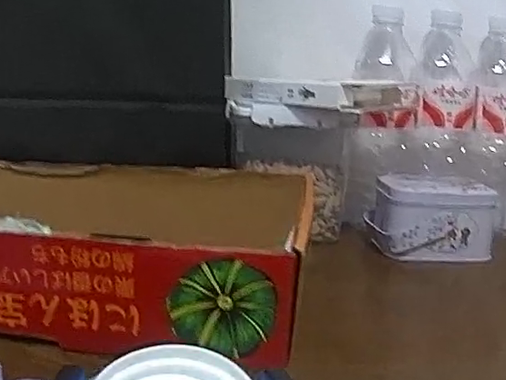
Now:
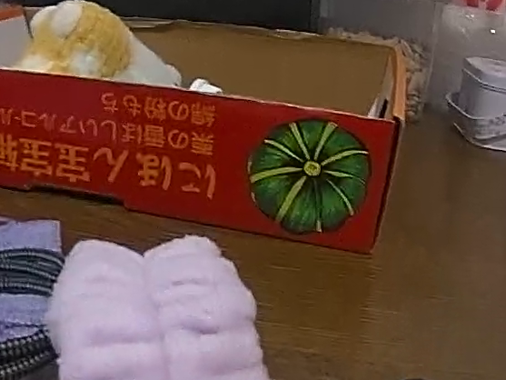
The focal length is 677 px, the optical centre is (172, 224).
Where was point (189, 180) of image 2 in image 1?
[115, 320]
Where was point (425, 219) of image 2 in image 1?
[339, 336]
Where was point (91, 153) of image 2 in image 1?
[26, 299]
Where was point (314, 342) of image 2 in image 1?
out of view
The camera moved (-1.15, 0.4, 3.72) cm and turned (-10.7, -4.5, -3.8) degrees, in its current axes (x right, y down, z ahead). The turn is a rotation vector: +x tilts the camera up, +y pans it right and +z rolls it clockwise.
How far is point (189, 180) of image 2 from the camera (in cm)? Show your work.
Match in image 1: (115, 320)
Lens distortion: small
Without the rotation = (115, 320) rotated by (10.7, 4.5, 3.8) degrees = (167, 191)
Shift in x = 167 - 189 = -22 px
Pixels from centre = 167 - 172 = -5 px
Depth = (focal length × move right - pixels from centre × move ahead) / shift = (677 × (-1.15) - (-5) × 3.72) / (-22) = (-778.55 - (-18.6)) / (-22) = -759.95 / (-22) = 34.5 cm
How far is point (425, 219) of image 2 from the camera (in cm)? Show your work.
Match in image 1: (339, 336)
Lens distortion: too large to triangulate
Depth ≈ 36.9 cm
